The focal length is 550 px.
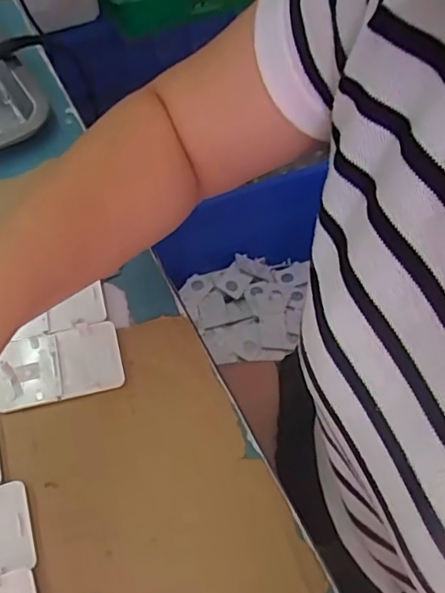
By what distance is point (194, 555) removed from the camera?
29.8 cm

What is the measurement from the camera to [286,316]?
3.651 feet

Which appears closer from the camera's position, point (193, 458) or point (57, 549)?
point (57, 549)

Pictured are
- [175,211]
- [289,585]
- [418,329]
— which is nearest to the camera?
[418,329]

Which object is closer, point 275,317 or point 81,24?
point 275,317

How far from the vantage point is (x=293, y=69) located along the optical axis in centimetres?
28.2

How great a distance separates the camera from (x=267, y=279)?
47.74 inches

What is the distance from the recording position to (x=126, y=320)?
1.298 ft

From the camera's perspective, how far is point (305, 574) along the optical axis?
292mm

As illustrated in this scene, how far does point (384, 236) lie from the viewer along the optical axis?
0.246 m

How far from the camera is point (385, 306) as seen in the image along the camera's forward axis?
24.5 centimetres

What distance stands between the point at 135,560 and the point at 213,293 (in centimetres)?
90.2

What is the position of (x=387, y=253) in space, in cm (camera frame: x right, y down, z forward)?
(6.9, -1.7, 24.4)

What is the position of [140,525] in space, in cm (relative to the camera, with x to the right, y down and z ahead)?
(-4.8, 13.3, 30.7)

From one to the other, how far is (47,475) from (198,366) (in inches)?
4.70

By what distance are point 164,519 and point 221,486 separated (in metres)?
0.038

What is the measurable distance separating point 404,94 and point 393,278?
0.241 feet

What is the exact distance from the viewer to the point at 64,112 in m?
0.540

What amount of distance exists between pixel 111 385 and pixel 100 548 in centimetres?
10.3

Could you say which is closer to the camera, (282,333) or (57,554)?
(57,554)

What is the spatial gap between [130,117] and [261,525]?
0.254 m

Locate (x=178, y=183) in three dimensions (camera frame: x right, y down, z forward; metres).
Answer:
(-0.028, -0.067, 0.341)

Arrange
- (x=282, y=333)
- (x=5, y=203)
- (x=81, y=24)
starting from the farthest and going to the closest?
(x=81, y=24) → (x=282, y=333) → (x=5, y=203)
